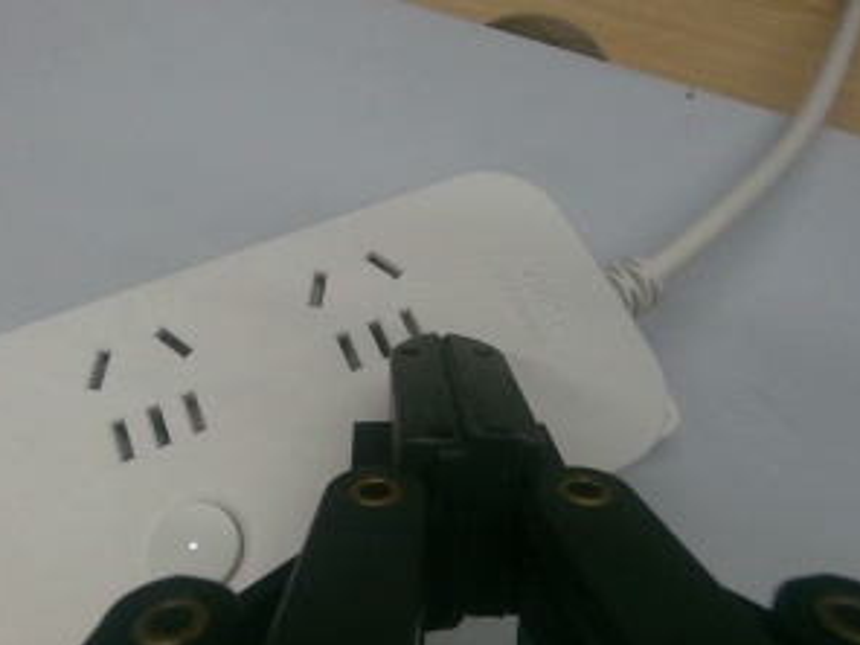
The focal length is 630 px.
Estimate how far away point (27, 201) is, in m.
0.168
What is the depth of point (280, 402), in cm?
11.6
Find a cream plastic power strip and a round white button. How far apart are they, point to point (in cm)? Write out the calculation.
Cream plastic power strip: pixel (108, 451), depth ≈ 11.2 cm
Round white button: pixel (199, 536), depth ≈ 10.5 cm
Offset across the image ≈ 2.2 cm
Depth offset = 11.2 - 10.5 = 0.7 cm
Distance = sqrt(offset across the image^2 + depth offset^2) = sqrt(2.2^2 + 0.7^2) = 2.3 cm
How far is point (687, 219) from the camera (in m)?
0.173
